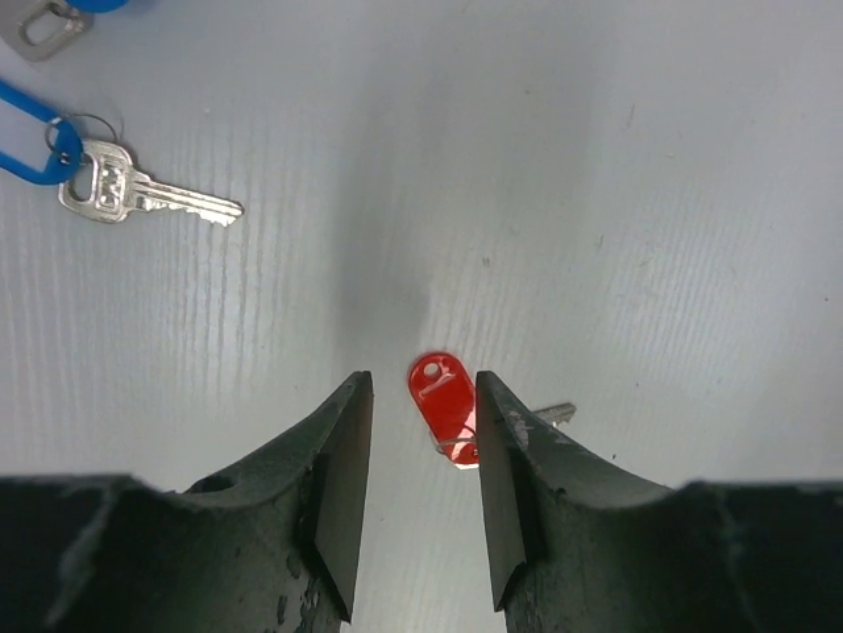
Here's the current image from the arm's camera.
[request] Claim one: the red key tag at (440, 383) sits left of the silver key at (124, 190). Claim two: the red key tag at (440, 383) sits right of the silver key at (124, 190). Which claim is false, the first claim or the second claim?
[reply] the first claim
[request] For someone standing across from the camera and looking straight back at it, is the red key tag at (440, 383) to the left or right of the silver key at (124, 190)?
[reply] left
